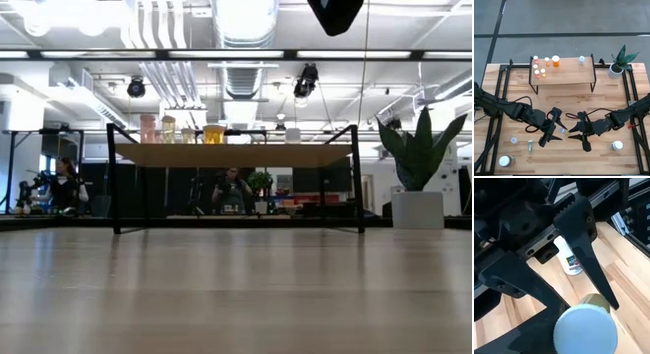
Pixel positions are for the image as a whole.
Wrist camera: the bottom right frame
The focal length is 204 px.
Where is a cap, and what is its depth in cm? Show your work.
Location: (585, 336)
Edge pixels: (553, 336), (616, 336)
Apparent span = 616 - 553 = 63 px
Physical span ≈ 2.6 cm
Distance from the camera = focal length × physical span / apparent span = 204 × 2.6 / 63 = 8.4 cm
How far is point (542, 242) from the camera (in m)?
0.17
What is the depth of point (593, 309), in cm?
8.2
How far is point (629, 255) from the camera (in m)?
0.48
